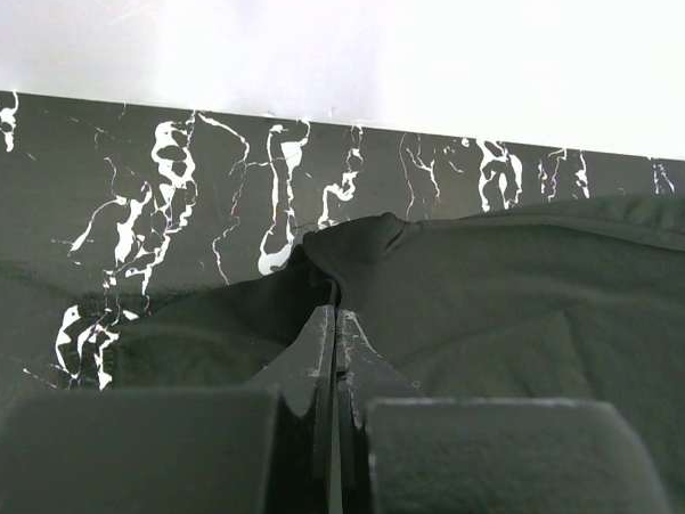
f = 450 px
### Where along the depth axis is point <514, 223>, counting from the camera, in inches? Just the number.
13.4

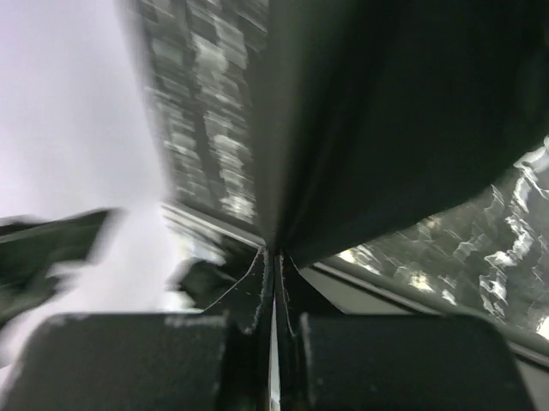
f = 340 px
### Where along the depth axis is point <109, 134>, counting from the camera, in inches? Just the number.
27.7

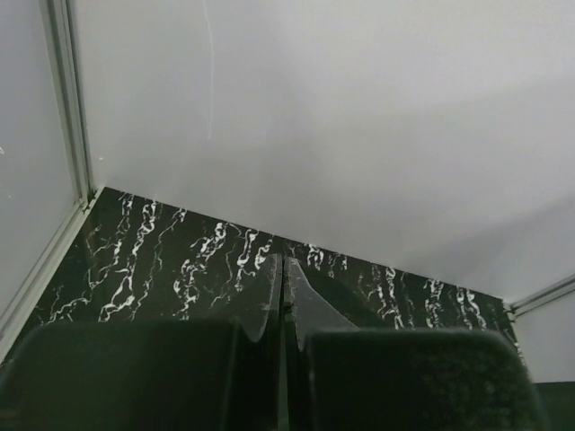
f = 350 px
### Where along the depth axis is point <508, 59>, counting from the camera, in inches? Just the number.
19.2

